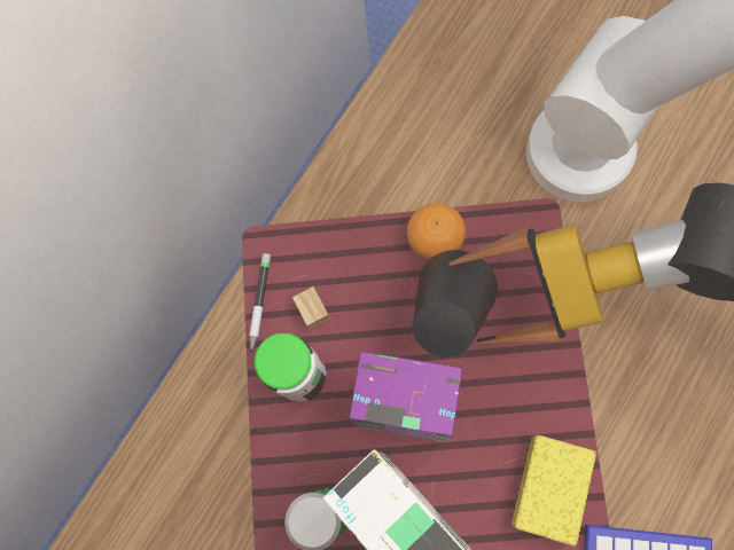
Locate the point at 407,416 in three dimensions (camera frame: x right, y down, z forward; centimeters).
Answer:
(3.8, 13.2, 69.2)

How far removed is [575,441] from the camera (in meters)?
0.832

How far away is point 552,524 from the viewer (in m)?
0.775

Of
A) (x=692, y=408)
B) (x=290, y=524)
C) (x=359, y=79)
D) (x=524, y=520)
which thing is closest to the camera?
(x=290, y=524)

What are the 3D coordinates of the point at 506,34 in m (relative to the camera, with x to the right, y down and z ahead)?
(0.180, -0.311, 0.964)

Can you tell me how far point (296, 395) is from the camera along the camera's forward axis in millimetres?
793

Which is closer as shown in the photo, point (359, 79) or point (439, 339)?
point (439, 339)

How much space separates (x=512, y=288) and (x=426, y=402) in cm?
24.2

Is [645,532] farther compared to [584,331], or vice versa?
[584,331]

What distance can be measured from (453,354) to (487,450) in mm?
160

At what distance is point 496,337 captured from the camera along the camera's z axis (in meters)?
0.778

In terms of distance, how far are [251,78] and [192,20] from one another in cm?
24.2

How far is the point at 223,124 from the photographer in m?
1.215

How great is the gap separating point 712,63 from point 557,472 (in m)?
0.432

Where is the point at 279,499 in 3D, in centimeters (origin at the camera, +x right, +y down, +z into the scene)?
(-9.8, 25.2, 83.6)

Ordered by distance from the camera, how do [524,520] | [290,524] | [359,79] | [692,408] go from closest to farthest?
[290,524] → [524,520] → [692,408] → [359,79]

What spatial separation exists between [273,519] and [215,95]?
0.644m

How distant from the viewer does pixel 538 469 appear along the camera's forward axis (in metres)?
0.790

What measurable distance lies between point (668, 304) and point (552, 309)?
8.13 inches

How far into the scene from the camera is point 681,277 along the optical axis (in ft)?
2.235

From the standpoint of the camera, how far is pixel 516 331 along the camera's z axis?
77.4 cm

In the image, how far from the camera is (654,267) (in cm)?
68.0
